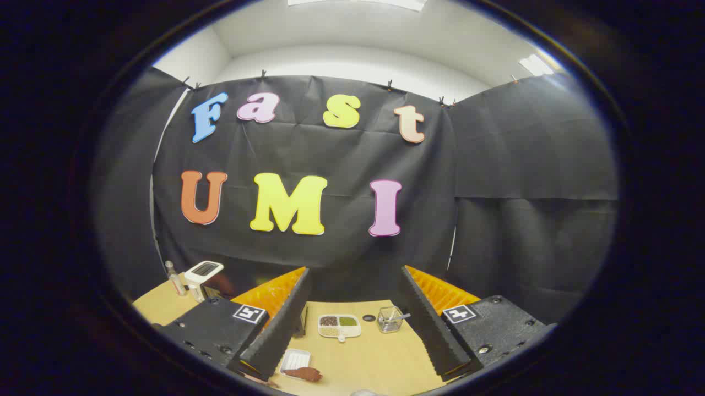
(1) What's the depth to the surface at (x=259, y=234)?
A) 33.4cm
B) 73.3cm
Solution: B
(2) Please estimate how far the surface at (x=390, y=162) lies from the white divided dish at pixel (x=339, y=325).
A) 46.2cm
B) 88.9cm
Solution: B
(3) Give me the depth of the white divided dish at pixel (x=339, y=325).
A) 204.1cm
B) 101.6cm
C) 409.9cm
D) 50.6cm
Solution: D
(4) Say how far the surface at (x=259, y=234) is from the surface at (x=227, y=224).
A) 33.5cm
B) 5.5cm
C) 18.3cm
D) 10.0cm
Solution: C
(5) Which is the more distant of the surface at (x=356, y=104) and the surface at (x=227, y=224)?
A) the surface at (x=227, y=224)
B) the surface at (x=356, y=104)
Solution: B
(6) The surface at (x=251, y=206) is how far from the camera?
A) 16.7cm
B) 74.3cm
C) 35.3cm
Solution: B
